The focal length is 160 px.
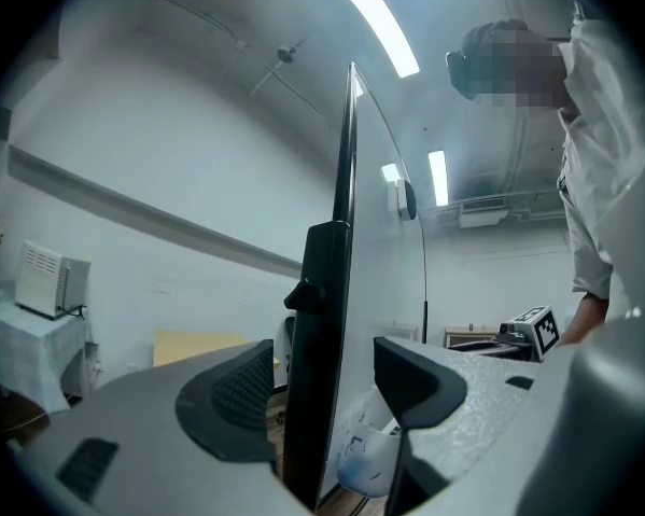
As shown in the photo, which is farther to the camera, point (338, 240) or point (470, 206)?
point (470, 206)

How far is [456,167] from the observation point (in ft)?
7.139

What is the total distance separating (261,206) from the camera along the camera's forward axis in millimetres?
1513

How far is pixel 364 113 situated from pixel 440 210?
377.5cm

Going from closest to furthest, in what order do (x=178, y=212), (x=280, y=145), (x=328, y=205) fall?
(x=178, y=212)
(x=280, y=145)
(x=328, y=205)

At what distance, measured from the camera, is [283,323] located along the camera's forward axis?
1688 mm

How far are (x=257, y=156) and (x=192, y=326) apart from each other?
1.673 meters

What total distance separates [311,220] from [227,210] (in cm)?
104.9

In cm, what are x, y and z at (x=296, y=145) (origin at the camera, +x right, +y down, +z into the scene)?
(-34.5, -147.6, 189.7)

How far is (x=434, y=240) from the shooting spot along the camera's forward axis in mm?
3485

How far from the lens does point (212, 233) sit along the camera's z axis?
45.75 inches

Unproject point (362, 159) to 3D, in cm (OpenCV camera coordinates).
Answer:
(5.7, -14.2, 21.2)

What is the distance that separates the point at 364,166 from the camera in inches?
8.50

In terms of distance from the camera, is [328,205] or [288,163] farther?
[328,205]

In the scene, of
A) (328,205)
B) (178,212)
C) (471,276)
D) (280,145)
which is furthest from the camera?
(471,276)

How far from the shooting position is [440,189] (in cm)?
206.7

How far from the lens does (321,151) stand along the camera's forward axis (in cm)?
217.8

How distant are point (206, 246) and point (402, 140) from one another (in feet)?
9.301

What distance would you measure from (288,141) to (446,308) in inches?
164.54

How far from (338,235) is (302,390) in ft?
0.388

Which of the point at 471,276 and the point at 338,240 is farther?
the point at 471,276

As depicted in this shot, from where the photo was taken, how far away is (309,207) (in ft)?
6.679

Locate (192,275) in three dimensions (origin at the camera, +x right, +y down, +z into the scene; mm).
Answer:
(-990, 128, 1051)
